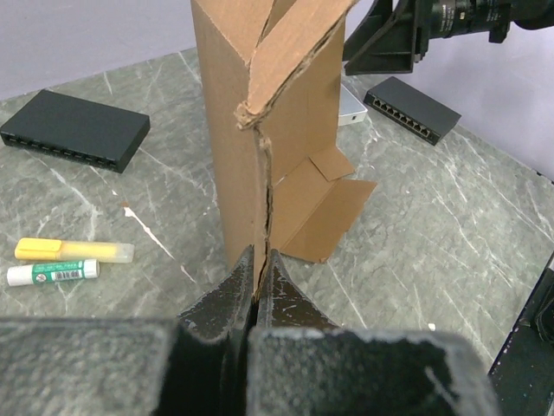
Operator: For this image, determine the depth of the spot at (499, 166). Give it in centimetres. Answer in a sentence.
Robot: The estimated depth of the spot at (499, 166) from the camera is 66.3 centimetres.
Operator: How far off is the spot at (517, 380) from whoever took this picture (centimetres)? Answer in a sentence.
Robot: The range from the camera to the spot at (517, 380) is 40.5 centimetres.
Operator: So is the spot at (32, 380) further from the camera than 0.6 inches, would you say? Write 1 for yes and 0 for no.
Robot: 1
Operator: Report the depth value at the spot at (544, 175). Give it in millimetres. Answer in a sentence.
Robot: The distance between the lens and the spot at (544, 175) is 685 millimetres.
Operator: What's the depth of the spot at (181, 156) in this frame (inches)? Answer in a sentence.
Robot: The spot at (181, 156) lies at roughly 21.1 inches from the camera.
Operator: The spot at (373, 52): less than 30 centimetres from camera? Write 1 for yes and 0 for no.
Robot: 0
